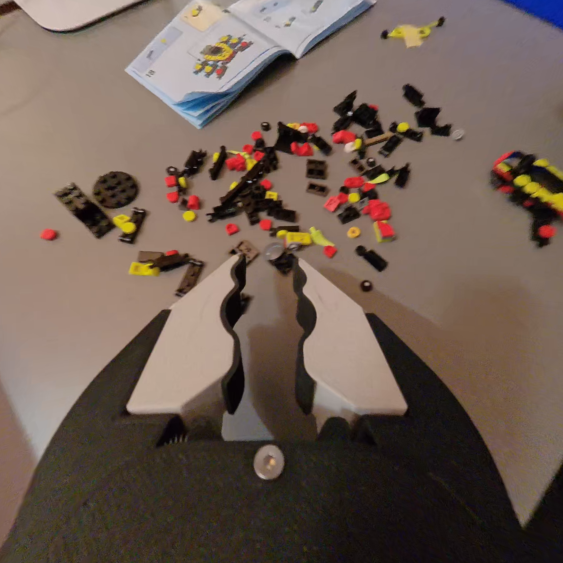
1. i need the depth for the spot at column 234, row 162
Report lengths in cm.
About 20.3 cm.
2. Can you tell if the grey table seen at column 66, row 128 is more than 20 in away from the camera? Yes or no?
No.
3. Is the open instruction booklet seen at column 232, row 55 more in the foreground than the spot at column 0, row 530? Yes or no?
No.
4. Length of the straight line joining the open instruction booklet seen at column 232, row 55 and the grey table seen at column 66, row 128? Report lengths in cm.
About 15.5 cm.
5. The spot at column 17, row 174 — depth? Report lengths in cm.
About 19.6 cm.
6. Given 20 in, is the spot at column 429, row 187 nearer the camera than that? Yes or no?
Yes.
